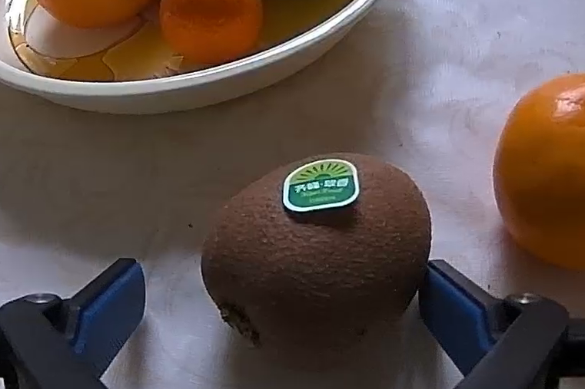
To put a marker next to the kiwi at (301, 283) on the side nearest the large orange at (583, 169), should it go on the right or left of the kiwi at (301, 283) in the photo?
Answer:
Right
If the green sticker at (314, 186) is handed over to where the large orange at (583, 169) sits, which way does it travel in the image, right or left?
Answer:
Right
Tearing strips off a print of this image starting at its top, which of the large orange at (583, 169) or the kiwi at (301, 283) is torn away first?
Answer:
The large orange
